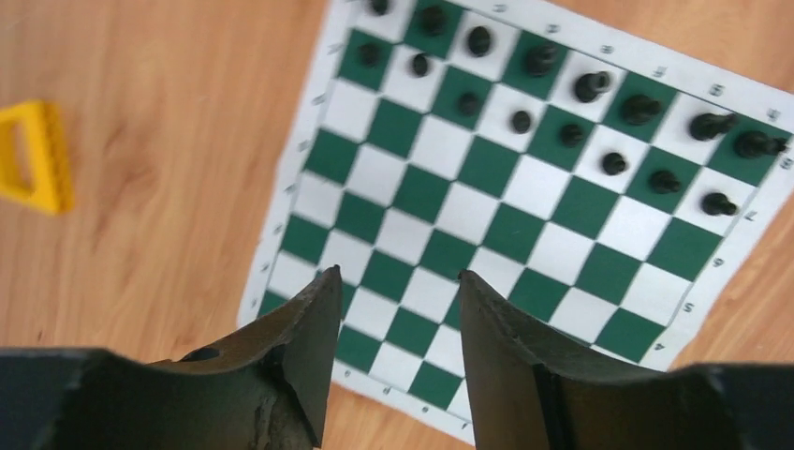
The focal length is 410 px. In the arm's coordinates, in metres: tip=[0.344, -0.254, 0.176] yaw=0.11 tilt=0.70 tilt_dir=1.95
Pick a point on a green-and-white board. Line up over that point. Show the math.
Green-and-white board: pixel (422, 194)
Going straight down, the gripper lands at: (447, 206)
Offset right in the image ~ -0.019 m
Offset up in the image ~ 0.009 m
Image right, in the arm's axes = (cos(yaw), sin(yaw)) = (cos(0.11), sin(0.11)) = (0.994, 0.110)
Image up, in the arm's axes = (-sin(yaw), cos(yaw)) = (-0.110, 0.994)
Move = offset right * image right + offset up * image up = -0.019 * (0.994, 0.110) + 0.009 * (-0.110, 0.994) = (-0.020, 0.007) m
Goal = tip + move = (0.344, -0.254) + (-0.020, 0.007) = (0.324, -0.247) m
Length of the move = sqrt((-0.020)**2 + 0.007**2) = 0.021 m
Lined up before moving (within 0.02 m)? 0.021 >= 0.02, so no
